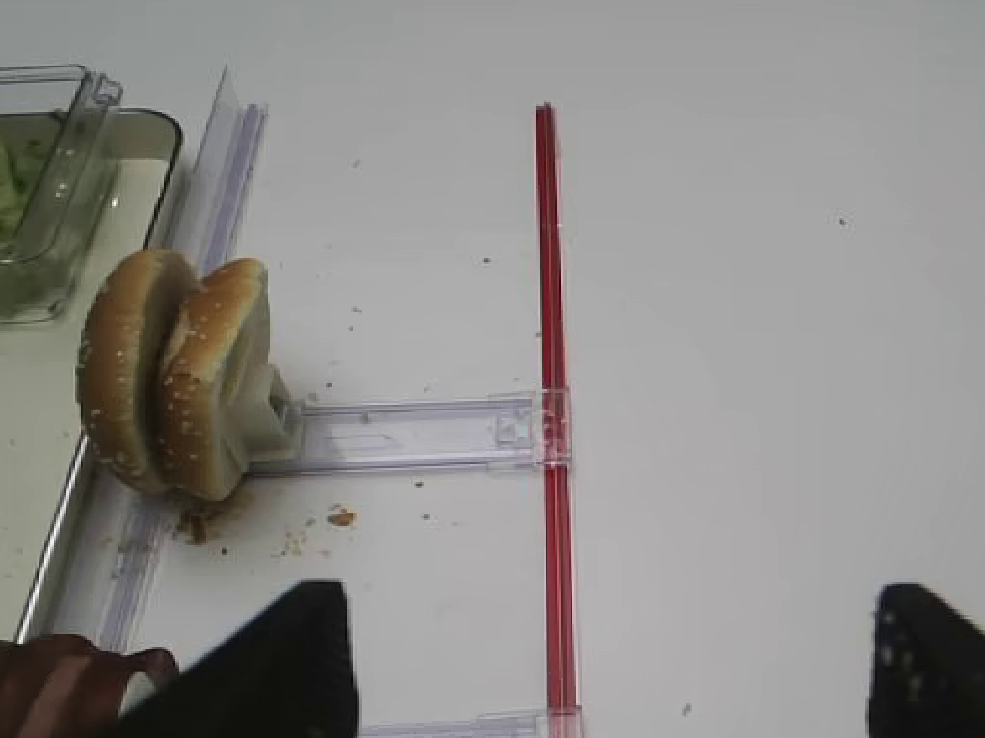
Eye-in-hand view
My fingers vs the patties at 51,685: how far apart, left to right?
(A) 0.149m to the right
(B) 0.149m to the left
B

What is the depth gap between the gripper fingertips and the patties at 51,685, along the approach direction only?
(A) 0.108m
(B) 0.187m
A

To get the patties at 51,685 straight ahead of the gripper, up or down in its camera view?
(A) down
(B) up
A

